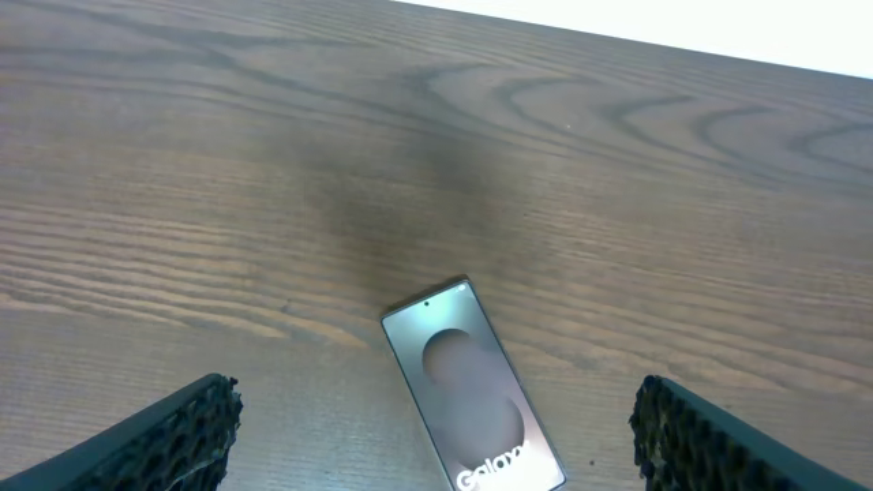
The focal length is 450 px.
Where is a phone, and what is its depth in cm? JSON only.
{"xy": [495, 452], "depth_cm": 31.4}
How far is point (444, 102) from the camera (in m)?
0.423
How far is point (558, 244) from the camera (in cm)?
38.4
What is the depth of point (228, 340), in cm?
32.8
